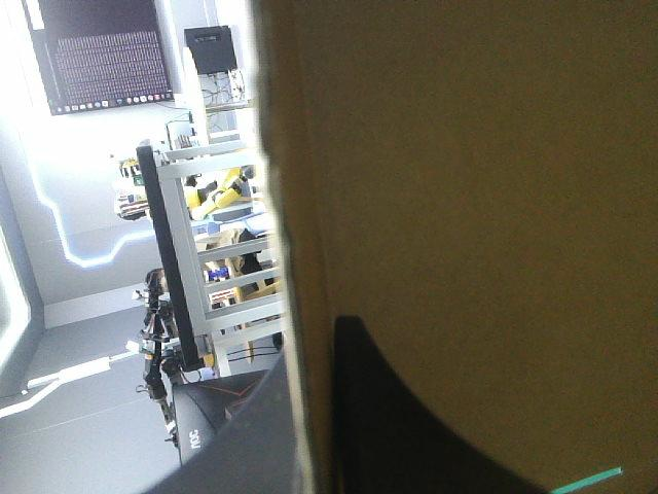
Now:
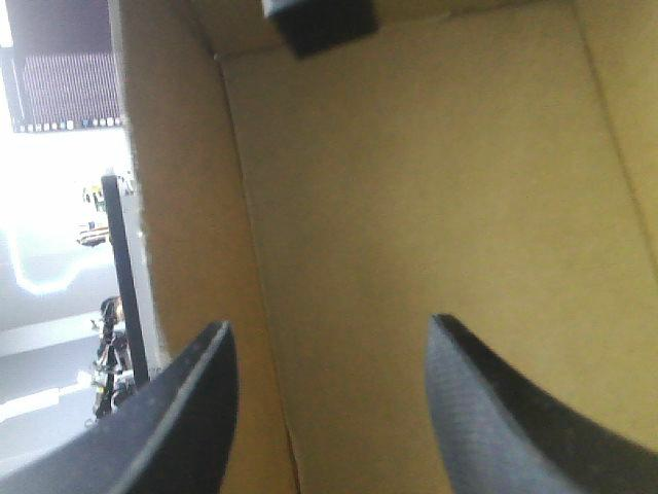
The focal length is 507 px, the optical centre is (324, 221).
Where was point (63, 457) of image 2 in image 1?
on the gripper
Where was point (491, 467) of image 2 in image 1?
on the gripper
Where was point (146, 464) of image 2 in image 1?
on the gripper
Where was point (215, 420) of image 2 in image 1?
on the gripper
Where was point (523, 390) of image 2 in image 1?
on the gripper
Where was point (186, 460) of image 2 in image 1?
on the gripper
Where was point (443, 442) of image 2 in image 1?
on the gripper
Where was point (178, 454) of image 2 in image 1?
on the gripper
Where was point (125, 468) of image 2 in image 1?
on the gripper
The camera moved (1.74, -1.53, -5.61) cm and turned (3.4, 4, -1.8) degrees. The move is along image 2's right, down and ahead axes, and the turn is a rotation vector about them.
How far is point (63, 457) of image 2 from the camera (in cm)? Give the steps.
Match in image 1: it moves with the camera, so can't triangulate
Depth by eye ≈ 6.7 cm
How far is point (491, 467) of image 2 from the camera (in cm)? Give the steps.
Match in image 1: it moves with the camera, so can't triangulate
Depth by eye ≈ 7.9 cm
